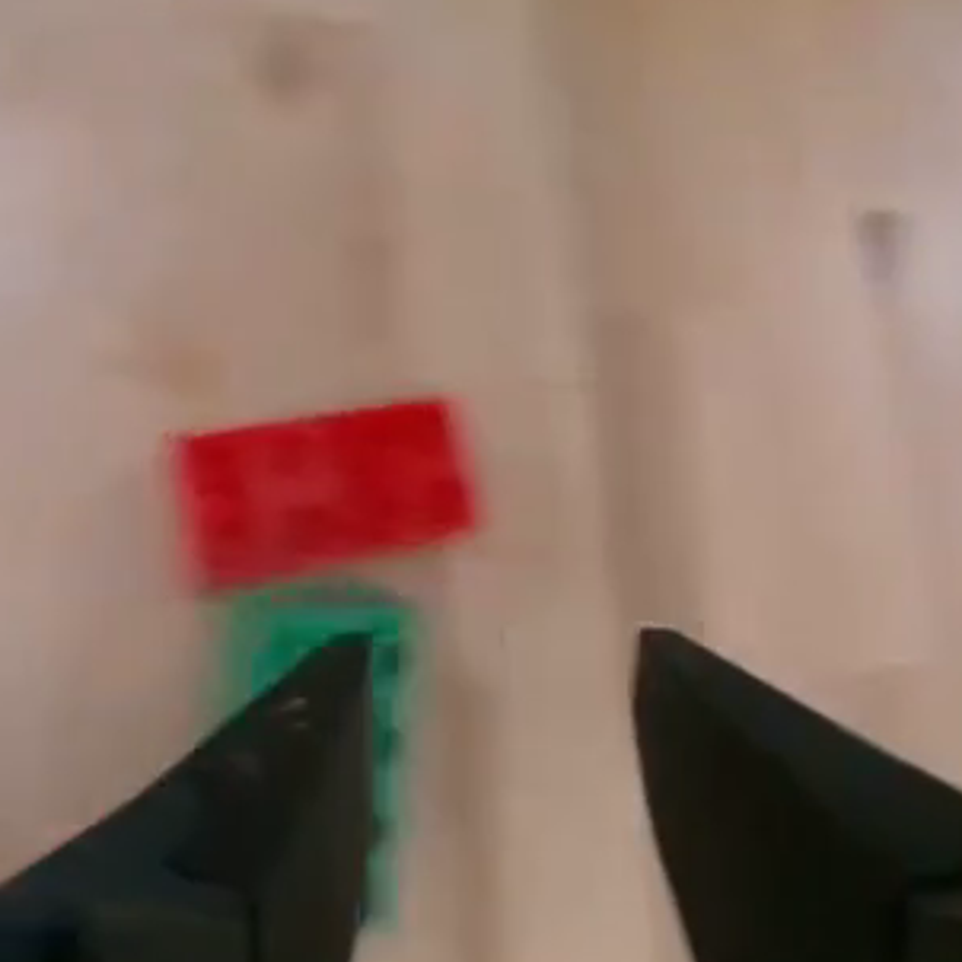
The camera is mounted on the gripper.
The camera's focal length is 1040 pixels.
If the left and right halves of the photo were swapped, would the green block at (288, 619) end up in the left half?
no
With pixel columns counted from the left edge, is the centre column minus the green block at (288, 619)'s column positive or negative?
positive
